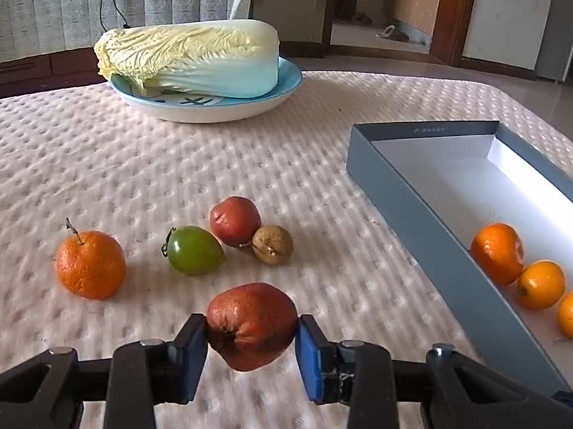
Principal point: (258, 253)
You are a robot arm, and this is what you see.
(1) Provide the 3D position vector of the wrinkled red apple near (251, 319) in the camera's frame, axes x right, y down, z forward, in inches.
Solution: 0.0, 1.2, 5.4
